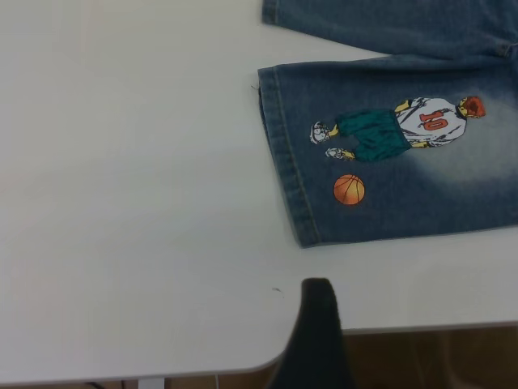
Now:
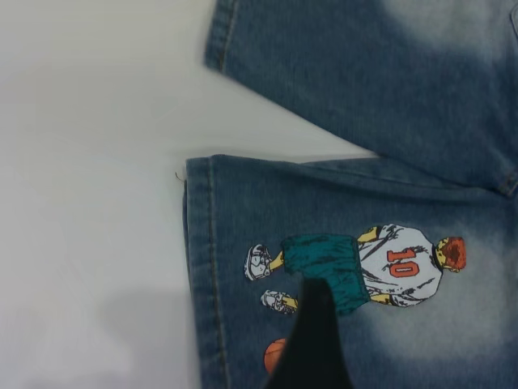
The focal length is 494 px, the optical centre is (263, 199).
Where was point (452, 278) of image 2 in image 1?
[475, 122]
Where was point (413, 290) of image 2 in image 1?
[445, 135]
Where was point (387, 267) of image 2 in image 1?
[421, 124]
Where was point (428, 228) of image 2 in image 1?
[450, 96]
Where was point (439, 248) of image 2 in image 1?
[461, 105]
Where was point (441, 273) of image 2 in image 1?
[465, 121]
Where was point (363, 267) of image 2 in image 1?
[402, 127]
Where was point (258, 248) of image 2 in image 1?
[318, 124]
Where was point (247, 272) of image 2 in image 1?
[312, 139]
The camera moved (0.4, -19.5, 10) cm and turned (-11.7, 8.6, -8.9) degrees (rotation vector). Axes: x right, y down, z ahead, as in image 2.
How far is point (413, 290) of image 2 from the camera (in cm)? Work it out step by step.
Match in image 1: (445, 135)
Lens distortion: small
With the camera's turn undone = (445, 135) rotated by (11.7, -8.6, 8.9) degrees = (386, 58)
Disparity in y = 58 - 290 = -232 px
Pixels from centre = 58 - 199 = -141 px
Depth = (focal length * move down - pixels from centre * move ahead) / disparity = (494 * (-19.5) - (-141) * 10) / (-232) = (-9633 - (-1410)) / (-232) = -8223 / (-232) = 35.4 cm
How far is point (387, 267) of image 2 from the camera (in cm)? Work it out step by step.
Match in image 1: (421, 124)
Lens distortion: small
With the camera's turn undone = (421, 124) rotated by (11.7, -8.6, 8.9) degrees = (366, 42)
Disparity in y = 42 - 267 = -225 px
Pixels from centre = 42 - 199 = -157 px
Depth = (focal length * move down - pixels from centre * move ahead) / disparity = (494 * (-19.5) - (-157) * 10) / (-225) = (-9633 - (-1570)) / (-225) = -8063 / (-225) = 35.8 cm
